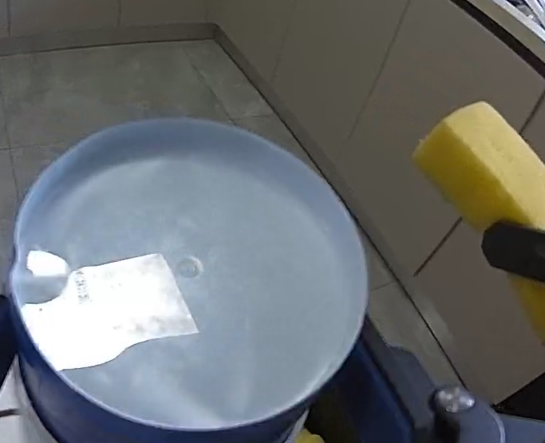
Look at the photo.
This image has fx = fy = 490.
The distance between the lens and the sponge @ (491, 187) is 7 in.
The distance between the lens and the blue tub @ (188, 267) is 3 in.
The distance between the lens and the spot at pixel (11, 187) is 48 in.
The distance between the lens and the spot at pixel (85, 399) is 3 in.
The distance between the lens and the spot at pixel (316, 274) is 4 in.
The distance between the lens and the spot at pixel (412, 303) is 55 in.
